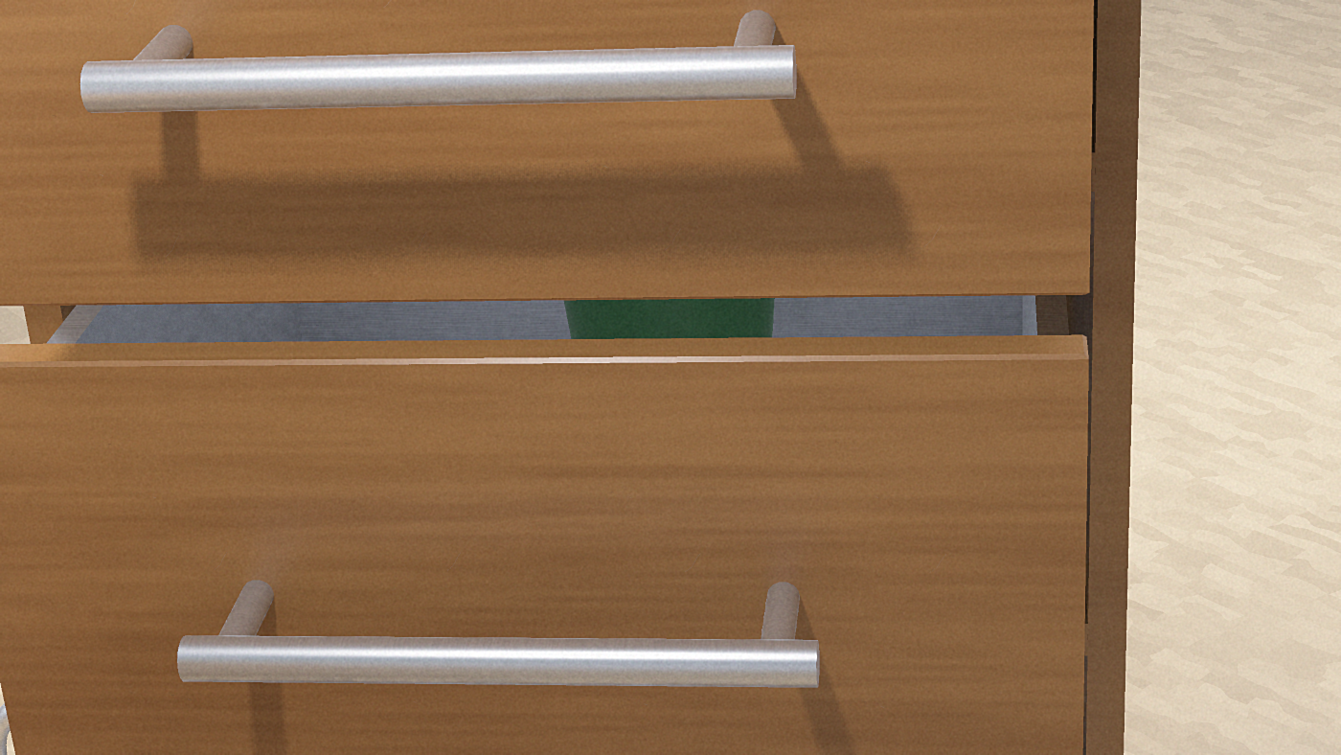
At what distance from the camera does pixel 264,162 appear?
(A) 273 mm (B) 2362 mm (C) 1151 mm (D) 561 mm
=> (D) 561 mm
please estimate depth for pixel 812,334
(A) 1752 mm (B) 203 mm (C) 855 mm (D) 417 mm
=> (C) 855 mm
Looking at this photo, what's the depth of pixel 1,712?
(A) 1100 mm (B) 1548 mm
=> (A) 1100 mm
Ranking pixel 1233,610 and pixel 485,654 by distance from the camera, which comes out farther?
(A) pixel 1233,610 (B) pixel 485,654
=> (A) pixel 1233,610
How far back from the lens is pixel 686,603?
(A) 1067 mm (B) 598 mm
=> (B) 598 mm
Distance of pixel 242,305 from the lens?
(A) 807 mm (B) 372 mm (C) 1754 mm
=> (A) 807 mm
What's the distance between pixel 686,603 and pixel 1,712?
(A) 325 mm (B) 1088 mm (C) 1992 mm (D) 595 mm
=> (D) 595 mm
